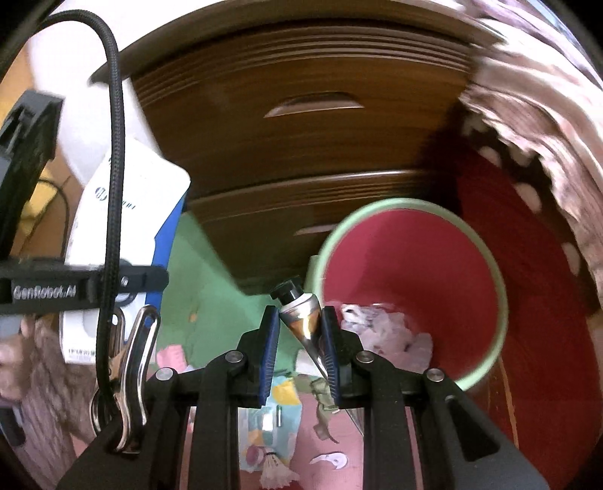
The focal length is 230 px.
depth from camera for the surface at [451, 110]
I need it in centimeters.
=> Somewhere near 20 cm.
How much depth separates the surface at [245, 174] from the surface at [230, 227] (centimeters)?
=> It's 8 cm farther away.
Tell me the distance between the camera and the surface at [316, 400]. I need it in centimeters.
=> 36 cm, roughly.
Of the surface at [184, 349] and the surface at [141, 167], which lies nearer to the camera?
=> The surface at [141, 167] is the nearer one.
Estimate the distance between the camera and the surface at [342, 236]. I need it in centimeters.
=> 26 cm.
